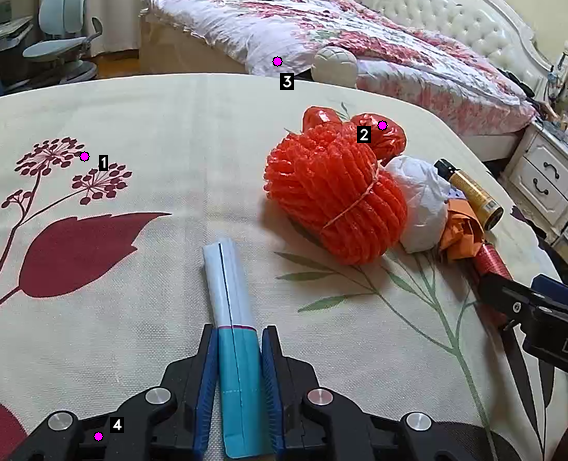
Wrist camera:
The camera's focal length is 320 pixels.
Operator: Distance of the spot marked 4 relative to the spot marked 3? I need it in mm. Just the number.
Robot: 656
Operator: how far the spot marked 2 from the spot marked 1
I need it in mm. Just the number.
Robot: 210
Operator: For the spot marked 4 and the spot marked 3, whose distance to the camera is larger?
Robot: spot marked 3
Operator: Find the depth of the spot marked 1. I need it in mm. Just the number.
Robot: 192
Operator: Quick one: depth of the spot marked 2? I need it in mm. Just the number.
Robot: 208
